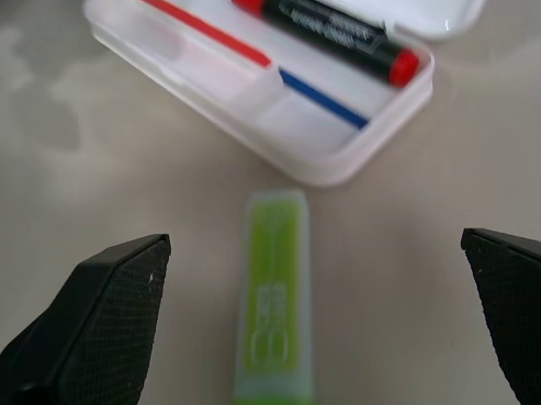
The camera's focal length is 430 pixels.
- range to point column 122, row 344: 7cm
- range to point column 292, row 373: 14cm
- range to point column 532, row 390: 7cm
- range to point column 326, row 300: 15cm
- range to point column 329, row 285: 16cm
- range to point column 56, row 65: 27cm
